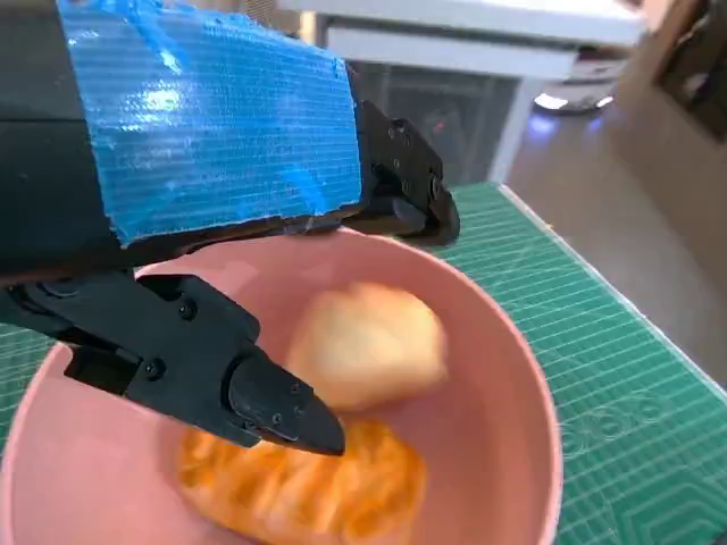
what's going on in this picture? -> a black gripper with tape on it is reaching over a round pink dish holding two bread-like items, set on a green gridded mat.
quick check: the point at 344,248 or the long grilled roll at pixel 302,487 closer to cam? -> the long grilled roll at pixel 302,487
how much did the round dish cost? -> i can't tell its price from a photo.
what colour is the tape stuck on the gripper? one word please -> blue
